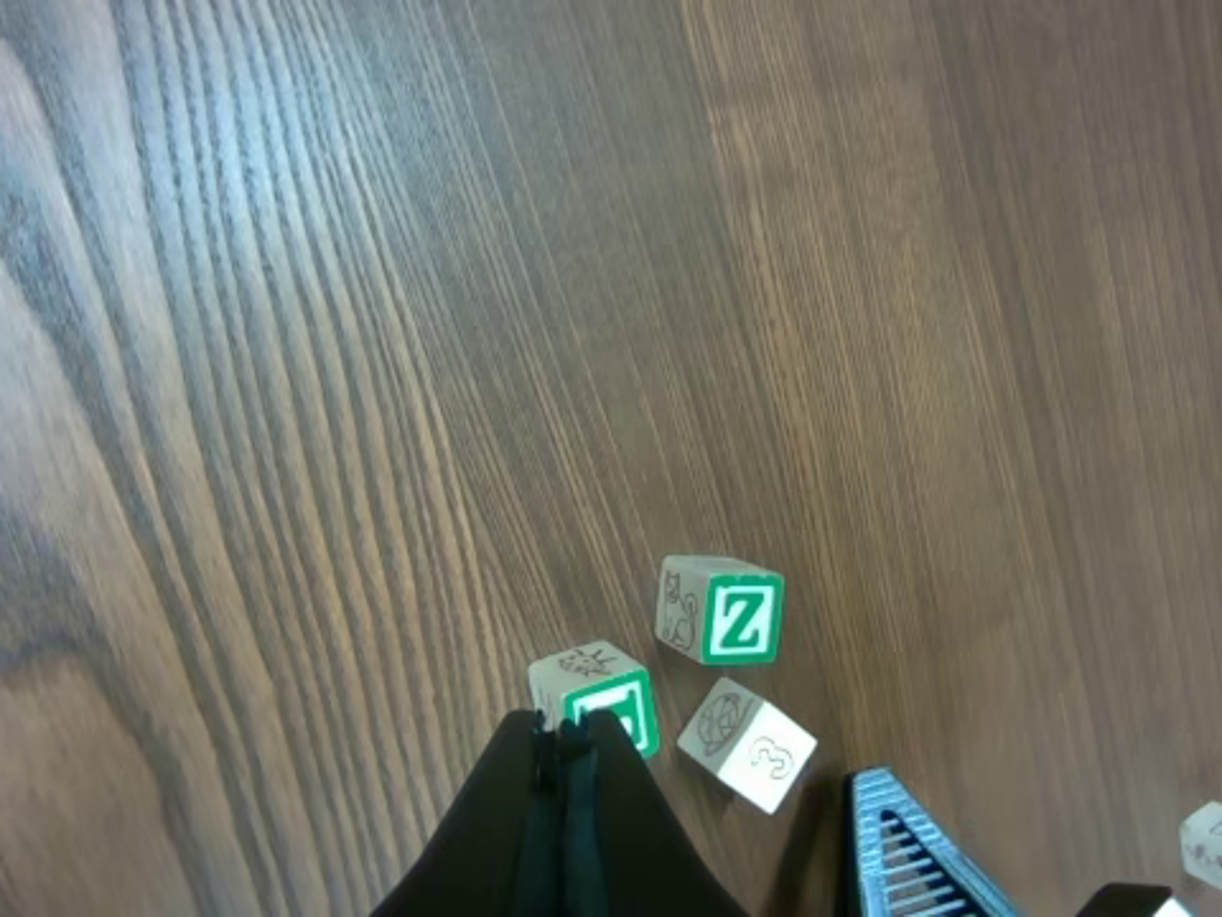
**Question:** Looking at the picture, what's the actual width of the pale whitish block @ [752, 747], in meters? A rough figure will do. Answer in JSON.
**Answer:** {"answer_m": 0.04}

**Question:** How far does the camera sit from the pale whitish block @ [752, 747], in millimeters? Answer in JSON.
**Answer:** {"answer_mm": 275}

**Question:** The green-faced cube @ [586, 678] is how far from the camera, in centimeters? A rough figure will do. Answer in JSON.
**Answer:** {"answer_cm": 26}

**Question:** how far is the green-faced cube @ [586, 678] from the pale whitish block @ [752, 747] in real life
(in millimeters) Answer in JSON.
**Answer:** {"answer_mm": 65}

